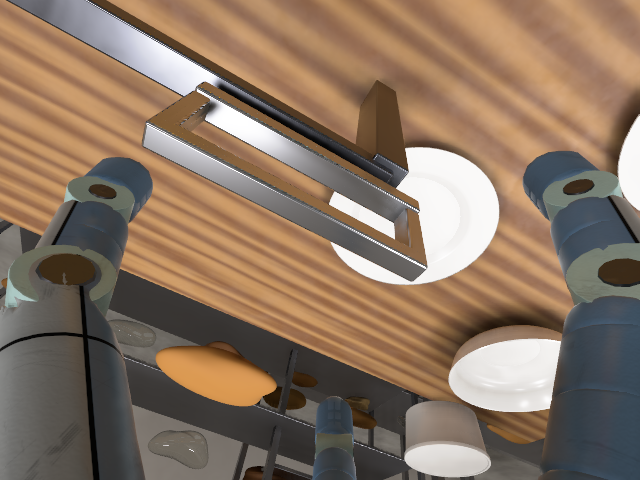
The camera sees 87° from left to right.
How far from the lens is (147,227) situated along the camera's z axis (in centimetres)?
62.5

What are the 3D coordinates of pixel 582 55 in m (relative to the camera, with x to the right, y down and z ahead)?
(0.294, -0.207, 0.376)

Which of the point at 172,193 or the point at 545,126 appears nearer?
the point at 545,126

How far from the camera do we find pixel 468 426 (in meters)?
0.822

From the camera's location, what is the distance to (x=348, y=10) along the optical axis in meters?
0.378

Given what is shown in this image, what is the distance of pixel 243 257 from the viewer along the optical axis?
0.641 metres

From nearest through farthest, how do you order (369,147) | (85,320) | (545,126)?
(85,320), (369,147), (545,126)

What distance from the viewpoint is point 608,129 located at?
0.419 metres

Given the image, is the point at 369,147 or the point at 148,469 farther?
the point at 148,469

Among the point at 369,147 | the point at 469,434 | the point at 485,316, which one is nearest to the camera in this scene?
the point at 369,147

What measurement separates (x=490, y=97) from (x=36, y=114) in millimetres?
648

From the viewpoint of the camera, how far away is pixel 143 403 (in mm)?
1448

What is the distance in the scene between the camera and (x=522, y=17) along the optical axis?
14.24 inches

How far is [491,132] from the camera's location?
0.440m

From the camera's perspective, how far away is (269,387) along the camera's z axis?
817 millimetres

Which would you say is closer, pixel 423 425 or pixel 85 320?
pixel 85 320

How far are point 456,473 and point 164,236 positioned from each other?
92.9cm

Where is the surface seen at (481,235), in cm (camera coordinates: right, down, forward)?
(25.1, -0.7, 52.1)

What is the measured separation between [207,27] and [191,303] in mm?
1374

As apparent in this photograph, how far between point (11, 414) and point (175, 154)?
0.473 feet

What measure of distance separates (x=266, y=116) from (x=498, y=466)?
154.78 inches

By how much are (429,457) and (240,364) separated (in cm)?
52.6

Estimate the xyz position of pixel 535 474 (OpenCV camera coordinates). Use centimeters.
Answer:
(196.9, 214.3, 306.5)
